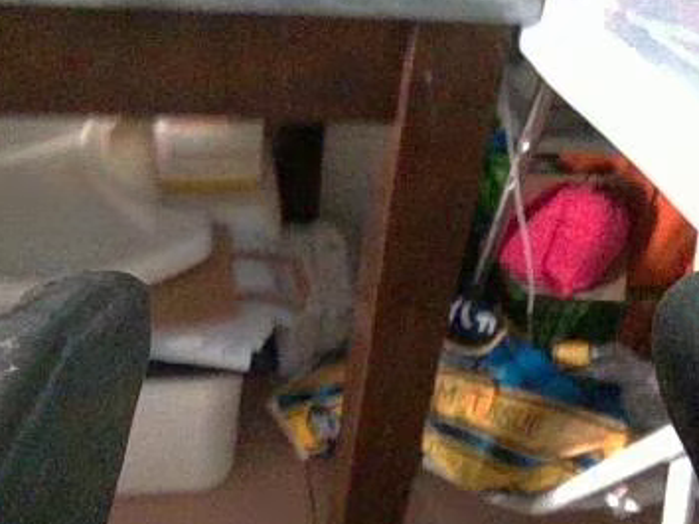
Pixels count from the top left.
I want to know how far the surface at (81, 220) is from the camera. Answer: About 956 mm
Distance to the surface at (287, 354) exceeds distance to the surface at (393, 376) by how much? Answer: About 326 mm
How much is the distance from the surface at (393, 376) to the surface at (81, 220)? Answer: About 486 mm
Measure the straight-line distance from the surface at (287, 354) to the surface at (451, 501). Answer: About 294 mm
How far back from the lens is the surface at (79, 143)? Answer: About 1100 mm
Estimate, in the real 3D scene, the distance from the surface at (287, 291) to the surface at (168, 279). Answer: About 138 mm
